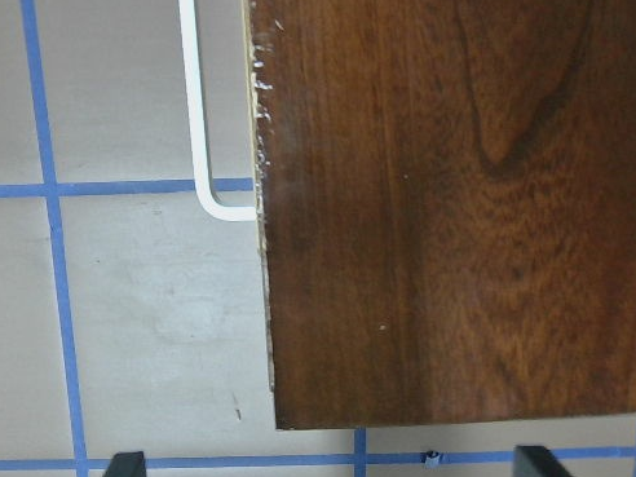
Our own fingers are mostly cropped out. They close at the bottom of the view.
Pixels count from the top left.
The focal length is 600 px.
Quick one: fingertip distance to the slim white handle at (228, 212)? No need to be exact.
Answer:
Roughly 18cm
